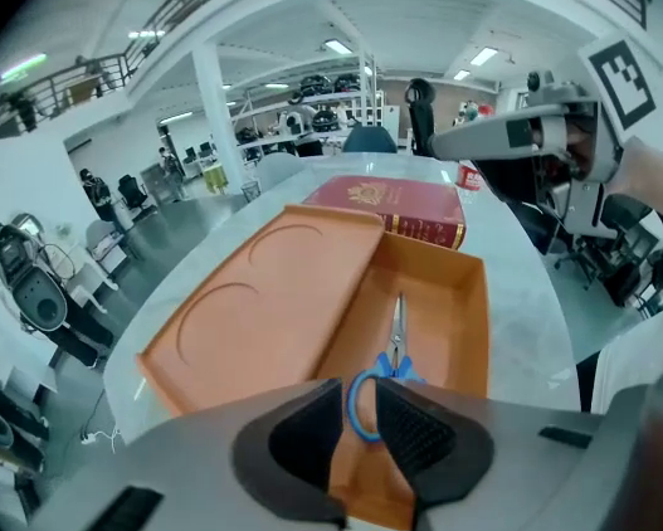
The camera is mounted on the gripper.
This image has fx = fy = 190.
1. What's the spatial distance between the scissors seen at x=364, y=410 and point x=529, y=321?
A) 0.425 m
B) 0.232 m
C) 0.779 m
B
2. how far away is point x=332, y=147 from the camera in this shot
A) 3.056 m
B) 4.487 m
A
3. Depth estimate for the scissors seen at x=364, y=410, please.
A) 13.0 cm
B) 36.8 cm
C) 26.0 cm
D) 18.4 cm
A
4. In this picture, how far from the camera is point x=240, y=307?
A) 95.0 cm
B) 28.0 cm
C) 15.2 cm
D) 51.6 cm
C
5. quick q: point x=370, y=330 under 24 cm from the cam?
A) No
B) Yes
B
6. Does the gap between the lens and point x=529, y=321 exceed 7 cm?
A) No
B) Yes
B
